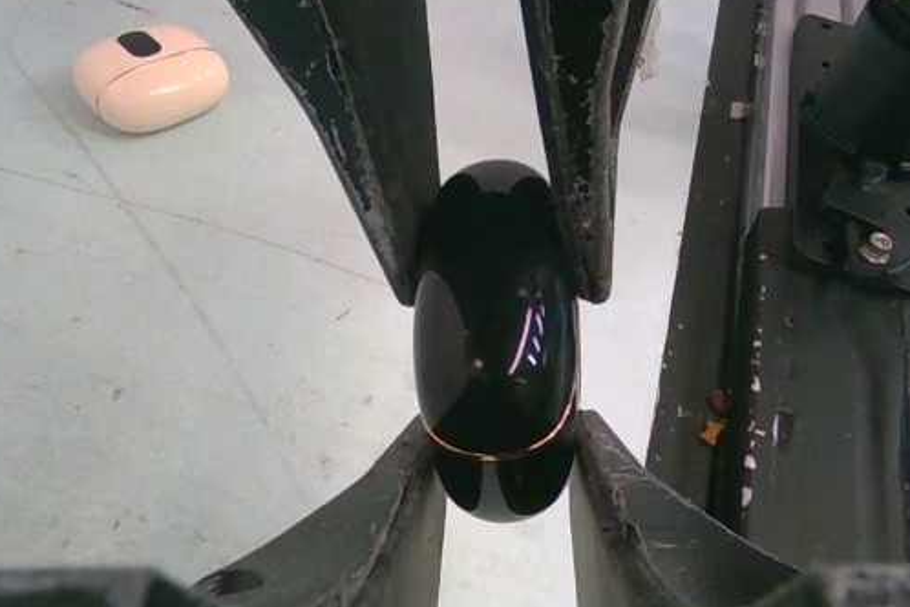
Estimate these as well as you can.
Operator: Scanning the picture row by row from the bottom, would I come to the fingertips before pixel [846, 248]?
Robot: yes
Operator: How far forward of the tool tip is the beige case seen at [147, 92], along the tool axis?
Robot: ~17.8 centimetres
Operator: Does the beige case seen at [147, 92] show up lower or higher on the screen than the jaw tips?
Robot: higher
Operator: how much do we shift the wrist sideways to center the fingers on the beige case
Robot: 13.9 centimetres to the left
